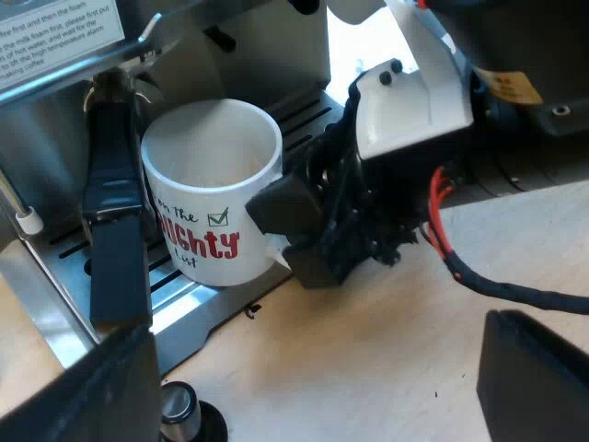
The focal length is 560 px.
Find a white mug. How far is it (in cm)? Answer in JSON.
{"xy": [212, 152], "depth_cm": 35.7}
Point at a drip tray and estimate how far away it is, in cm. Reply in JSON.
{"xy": [189, 308], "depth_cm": 36.8}
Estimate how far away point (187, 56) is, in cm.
39.3
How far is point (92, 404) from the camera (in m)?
0.086
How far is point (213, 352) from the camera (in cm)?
40.5
